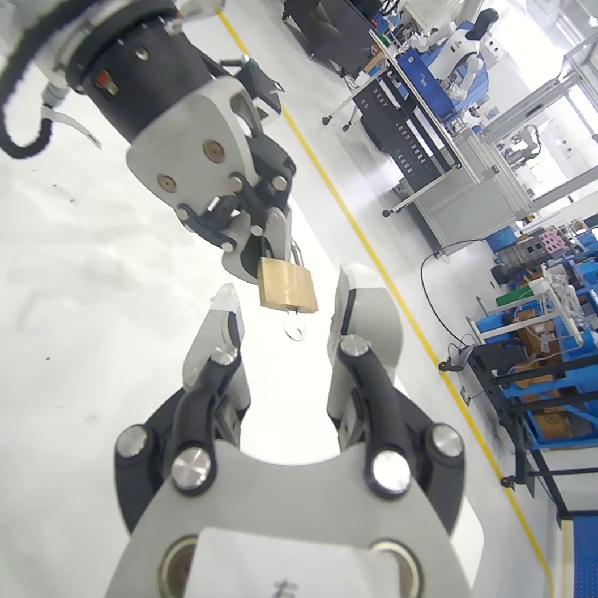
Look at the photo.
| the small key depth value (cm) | 38.2 |
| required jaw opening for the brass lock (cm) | 3.8 |
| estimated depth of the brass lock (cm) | 16.4 |
